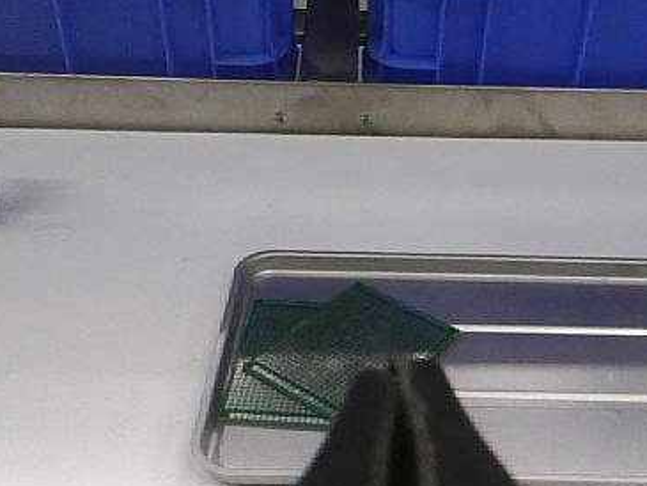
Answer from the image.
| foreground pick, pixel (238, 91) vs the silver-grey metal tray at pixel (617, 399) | The silver-grey metal tray at pixel (617, 399). |
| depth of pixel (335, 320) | 41 cm. |
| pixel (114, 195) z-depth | 51 cm. |
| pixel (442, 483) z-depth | 8 cm. |
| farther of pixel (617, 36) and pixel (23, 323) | Pixel (617, 36). |
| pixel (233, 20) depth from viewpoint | 55 cm. |
